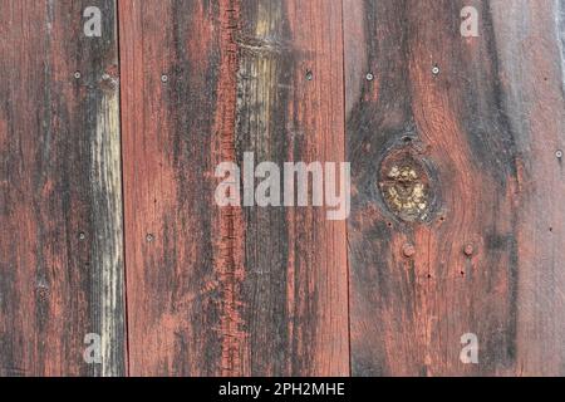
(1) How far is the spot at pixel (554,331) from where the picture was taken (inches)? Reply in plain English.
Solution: From the lens, the spot at pixel (554,331) is about 40.9 inches away.
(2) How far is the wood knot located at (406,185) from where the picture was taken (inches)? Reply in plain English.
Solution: From the lens, the wood knot located at (406,185) is about 40.7 inches away.
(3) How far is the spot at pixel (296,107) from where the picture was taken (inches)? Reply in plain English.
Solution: From the lens, the spot at pixel (296,107) is about 40.8 inches away.
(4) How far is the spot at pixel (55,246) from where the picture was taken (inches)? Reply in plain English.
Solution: From the lens, the spot at pixel (55,246) is about 40.8 inches away.
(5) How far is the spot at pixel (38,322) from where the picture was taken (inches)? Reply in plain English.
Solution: From the lens, the spot at pixel (38,322) is about 41.0 inches away.
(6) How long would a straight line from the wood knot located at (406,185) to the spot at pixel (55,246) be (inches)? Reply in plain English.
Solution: distance from the wood knot located at (406,185) to the spot at pixel (55,246) is roughly 13.4 inches
